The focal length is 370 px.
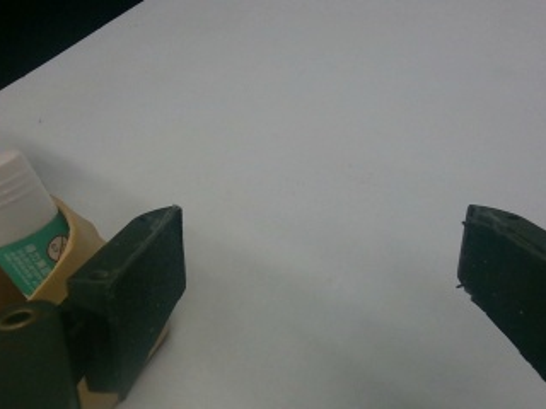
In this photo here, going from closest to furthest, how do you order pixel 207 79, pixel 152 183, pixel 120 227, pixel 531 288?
pixel 531 288
pixel 120 227
pixel 152 183
pixel 207 79

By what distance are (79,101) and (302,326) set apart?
35.1 centimetres

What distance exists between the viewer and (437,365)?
142 millimetres

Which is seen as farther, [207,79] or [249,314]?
[207,79]

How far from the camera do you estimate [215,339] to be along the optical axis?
176mm

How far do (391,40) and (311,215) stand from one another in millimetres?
189

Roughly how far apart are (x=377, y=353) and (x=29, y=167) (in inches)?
5.91

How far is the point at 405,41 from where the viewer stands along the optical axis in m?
0.297

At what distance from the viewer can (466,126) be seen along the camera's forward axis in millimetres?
218

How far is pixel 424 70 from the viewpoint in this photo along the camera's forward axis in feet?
0.871

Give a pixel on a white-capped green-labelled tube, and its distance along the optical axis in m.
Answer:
(7, 215), 0.127 m

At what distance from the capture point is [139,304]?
0.242 feet

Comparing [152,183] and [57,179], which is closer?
[152,183]

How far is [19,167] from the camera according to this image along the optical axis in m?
0.128

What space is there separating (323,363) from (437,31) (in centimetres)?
27.3

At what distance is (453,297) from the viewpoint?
15.7cm

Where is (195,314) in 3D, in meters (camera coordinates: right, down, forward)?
(-0.039, 0.056, 0.189)

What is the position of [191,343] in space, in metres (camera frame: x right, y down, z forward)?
(-0.039, 0.067, 0.179)
